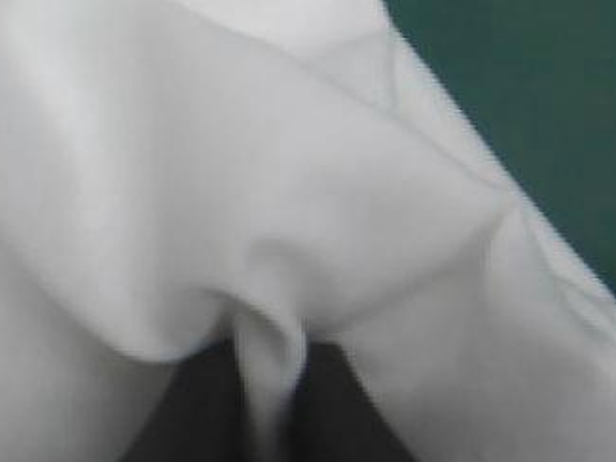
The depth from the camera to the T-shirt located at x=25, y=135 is 5 inches.
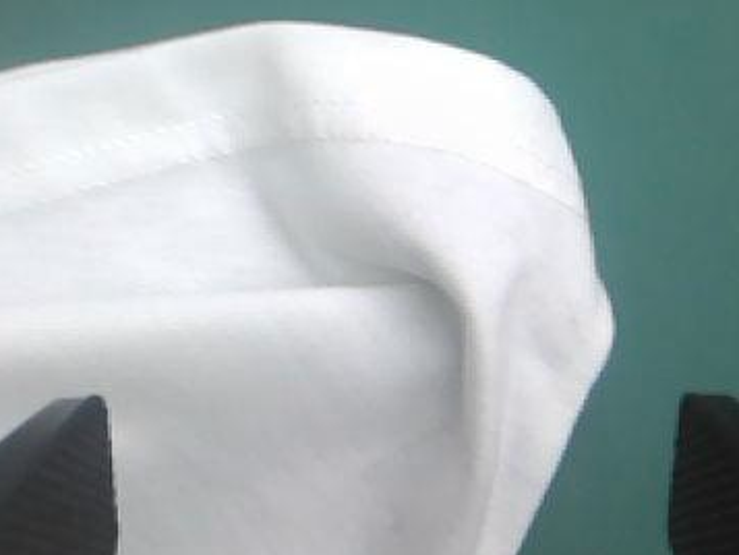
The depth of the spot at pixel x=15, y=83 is 8 inches.
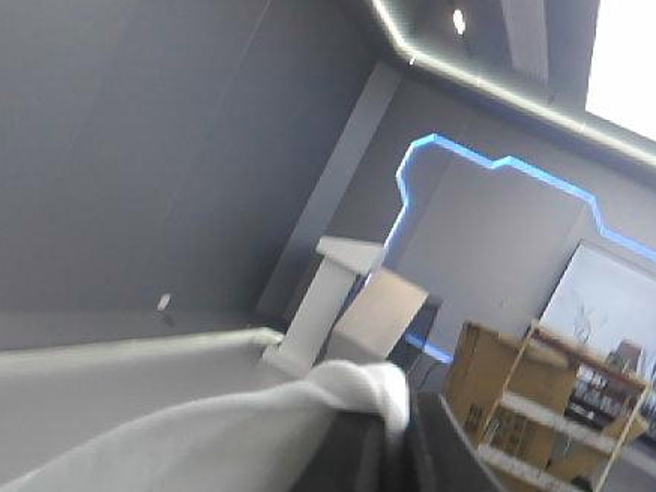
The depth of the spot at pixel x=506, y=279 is 227 inches.
